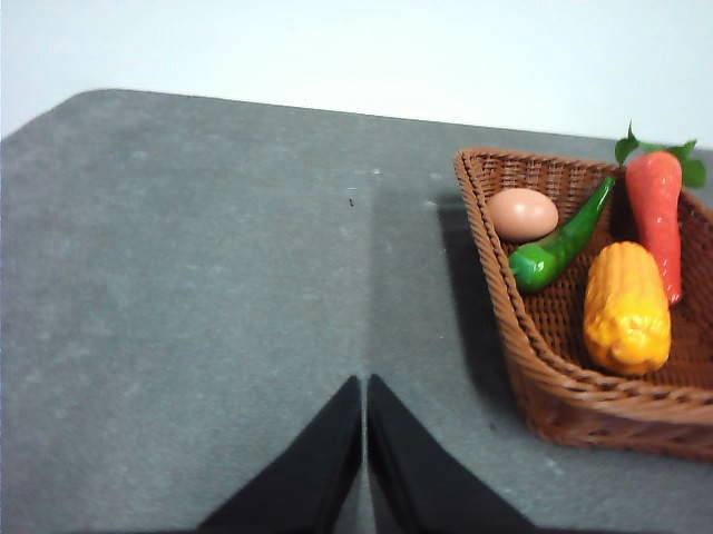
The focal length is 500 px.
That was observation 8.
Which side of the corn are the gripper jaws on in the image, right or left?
left
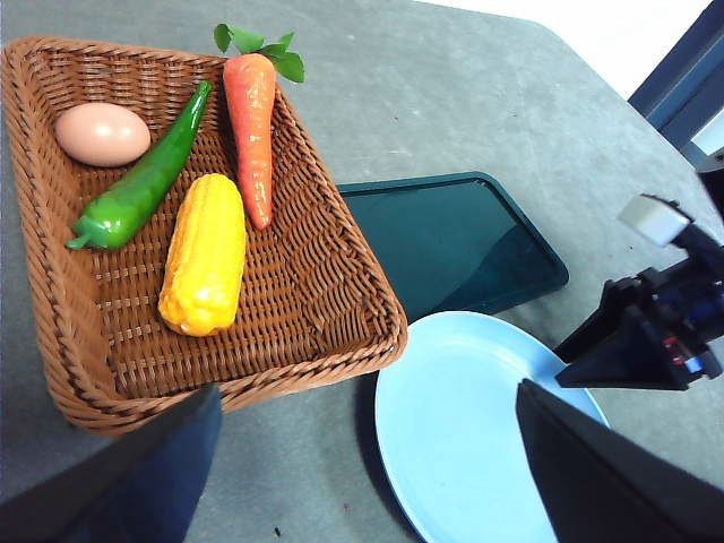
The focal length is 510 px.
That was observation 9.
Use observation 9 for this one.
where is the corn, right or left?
left
